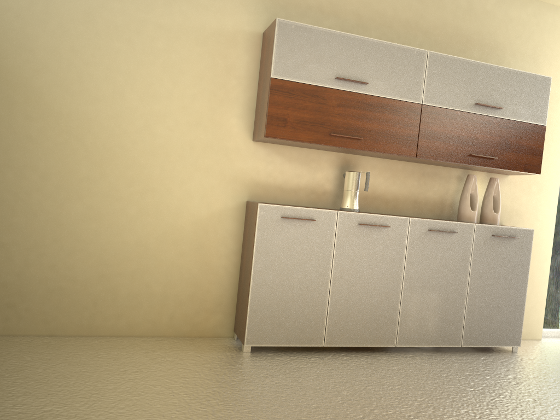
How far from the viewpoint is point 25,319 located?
10.4ft

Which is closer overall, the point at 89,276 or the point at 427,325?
the point at 89,276

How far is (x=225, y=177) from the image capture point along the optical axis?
3495 mm

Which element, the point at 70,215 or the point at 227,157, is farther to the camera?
the point at 227,157

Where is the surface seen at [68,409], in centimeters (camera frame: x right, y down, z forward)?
(-98, 92, 224)

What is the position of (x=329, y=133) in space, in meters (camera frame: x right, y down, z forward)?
(0.34, -0.53, 3.35)

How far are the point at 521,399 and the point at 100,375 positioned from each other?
247 cm

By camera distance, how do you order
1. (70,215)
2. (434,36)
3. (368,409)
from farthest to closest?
(434,36) → (70,215) → (368,409)

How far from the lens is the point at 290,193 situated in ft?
12.0

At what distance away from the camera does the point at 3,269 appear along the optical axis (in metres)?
3.11

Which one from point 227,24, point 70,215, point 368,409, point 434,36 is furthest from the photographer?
point 434,36

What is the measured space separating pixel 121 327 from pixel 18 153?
132 cm

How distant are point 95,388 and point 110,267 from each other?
0.98 metres

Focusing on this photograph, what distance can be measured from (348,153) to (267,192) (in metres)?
0.70

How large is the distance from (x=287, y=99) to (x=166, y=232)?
124cm

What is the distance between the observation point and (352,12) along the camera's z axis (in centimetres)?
371

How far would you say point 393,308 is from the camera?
3.58 meters

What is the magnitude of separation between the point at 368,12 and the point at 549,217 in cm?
246

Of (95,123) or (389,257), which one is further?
(389,257)

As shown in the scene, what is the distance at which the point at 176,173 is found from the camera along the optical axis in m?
3.39

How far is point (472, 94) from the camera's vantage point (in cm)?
367

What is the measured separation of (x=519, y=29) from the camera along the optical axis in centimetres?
417

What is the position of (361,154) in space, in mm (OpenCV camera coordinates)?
(621, -425, 3711)
